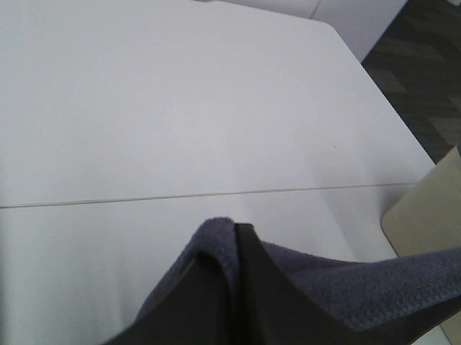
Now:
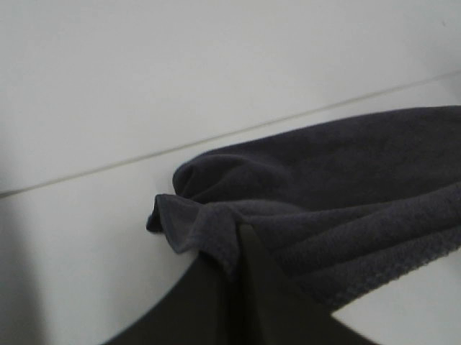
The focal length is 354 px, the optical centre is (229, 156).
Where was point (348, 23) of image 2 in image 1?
[273, 129]
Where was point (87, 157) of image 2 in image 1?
[56, 187]
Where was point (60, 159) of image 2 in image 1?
[34, 184]
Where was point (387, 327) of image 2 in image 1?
out of view
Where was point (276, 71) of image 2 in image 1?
[214, 153]
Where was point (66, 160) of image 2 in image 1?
[39, 186]
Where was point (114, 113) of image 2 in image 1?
[85, 157]
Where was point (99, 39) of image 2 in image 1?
[84, 91]
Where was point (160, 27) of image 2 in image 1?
[135, 94]
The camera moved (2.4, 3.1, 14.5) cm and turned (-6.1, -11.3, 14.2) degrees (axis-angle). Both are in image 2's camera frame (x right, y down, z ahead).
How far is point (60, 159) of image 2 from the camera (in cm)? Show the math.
Match in image 1: (34, 184)
Lens distortion: small
With the camera's turn undone = (34, 184) rotated by (6.1, 11.3, -14.2) degrees = (125, 180)
Parallax in x = 125 - 60 = 65 px
Pixels from centre = 125 - 229 = -104 px
Depth = (focal length × move right - pixels from centre × move ahead) / parallax = (354 × 2.4 - (-104) × 14.5) / 65 = (849.6 - (-1508)) / 65 = 2357.6 / 65 = 36.3 cm
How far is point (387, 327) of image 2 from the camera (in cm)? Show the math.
Match in image 1: out of view, so can't triangulate
Estimated depth ≈ 27.5 cm
